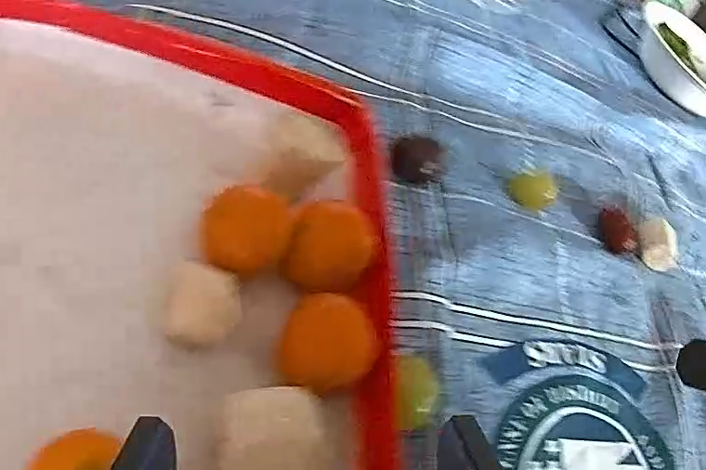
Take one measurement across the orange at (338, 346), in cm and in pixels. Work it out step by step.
Actual size ~ 3.2 cm
Edge pixels: (284, 328), (375, 359)
Size in the image = sqrt((375 - 284)**2 + (359 - 328)**2) = 96 px
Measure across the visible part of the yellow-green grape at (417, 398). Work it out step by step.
Actual size ~ 2.7 cm
Edge pixels: (416, 356), (419, 428)
Size in the image = sqrt((419 - 416)**2 + (428 - 356)**2) = 72 px
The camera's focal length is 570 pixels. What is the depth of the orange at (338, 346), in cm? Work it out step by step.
Distance = focal length * actual size / size in the image = 570 * 3.2 / 96 = 19.0 cm
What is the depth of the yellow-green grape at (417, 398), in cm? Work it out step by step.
Distance = focal length * actual size / size in the image = 570 * 2.7 / 72 = 21.4 cm
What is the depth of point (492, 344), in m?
0.249
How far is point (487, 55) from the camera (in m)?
0.351
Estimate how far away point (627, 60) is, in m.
0.502
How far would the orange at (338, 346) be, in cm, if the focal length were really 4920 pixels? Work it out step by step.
Distance = focal length * actual size / size in the image = 4920 * 3.2 / 96 = 164.0 cm
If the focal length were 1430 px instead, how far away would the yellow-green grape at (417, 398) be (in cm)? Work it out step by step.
Distance = focal length * actual size / size in the image = 1430 * 2.7 / 72 = 53.6 cm
